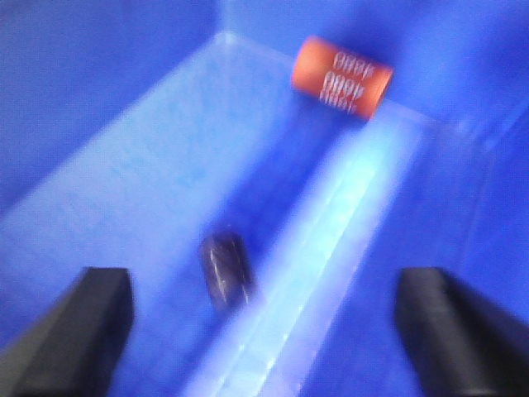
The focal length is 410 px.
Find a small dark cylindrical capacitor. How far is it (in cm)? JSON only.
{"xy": [225, 270], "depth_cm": 29.0}
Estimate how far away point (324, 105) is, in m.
0.40
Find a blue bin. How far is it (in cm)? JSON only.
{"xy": [125, 165], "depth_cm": 34.5}
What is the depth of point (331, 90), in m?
0.39
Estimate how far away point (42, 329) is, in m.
0.08
